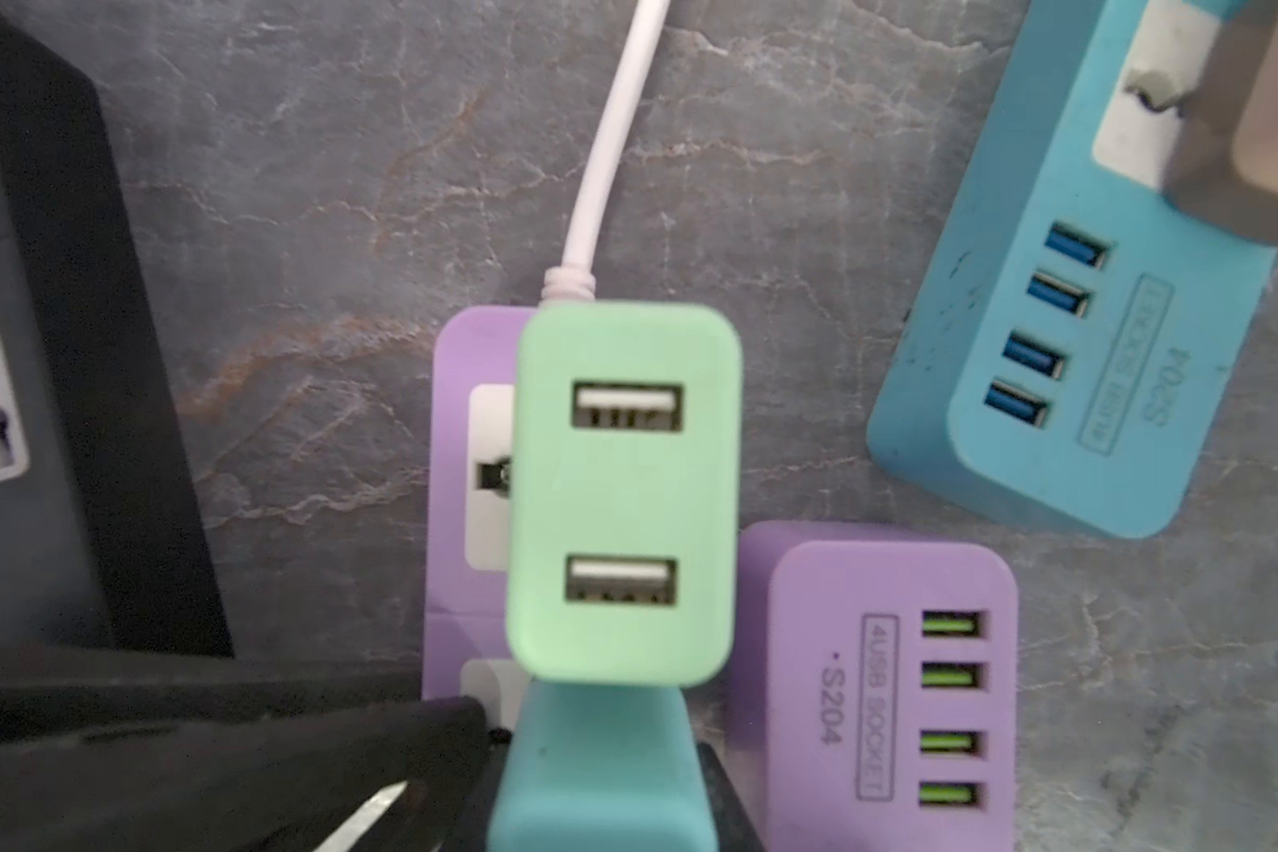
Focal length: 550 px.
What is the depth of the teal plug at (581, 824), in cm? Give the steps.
Actual size ≈ 2.5 cm
Opposite edges: (487, 824), (714, 824)
Size in the image = 714 − 487 = 227 px
Distance = focal length × actual size ÷ size in the image = 550 × 2.5 ÷ 227 = 6.1 cm
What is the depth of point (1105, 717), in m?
0.137
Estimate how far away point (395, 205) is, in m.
0.136
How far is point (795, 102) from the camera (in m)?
0.137
